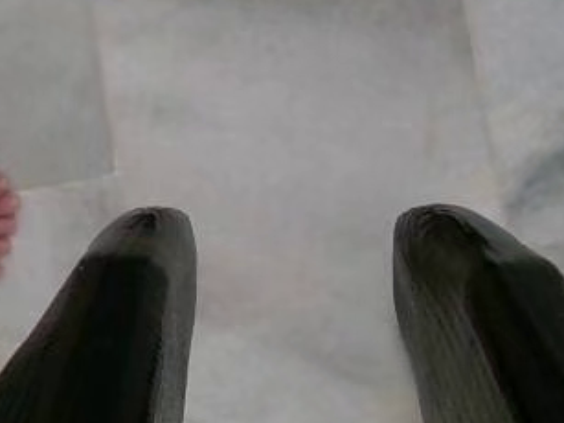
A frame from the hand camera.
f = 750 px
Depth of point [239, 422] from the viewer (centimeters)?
about 67.3 centimeters

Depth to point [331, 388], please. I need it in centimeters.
about 65.9 centimeters

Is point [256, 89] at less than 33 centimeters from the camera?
no

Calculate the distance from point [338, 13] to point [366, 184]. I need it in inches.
about 5.9 inches

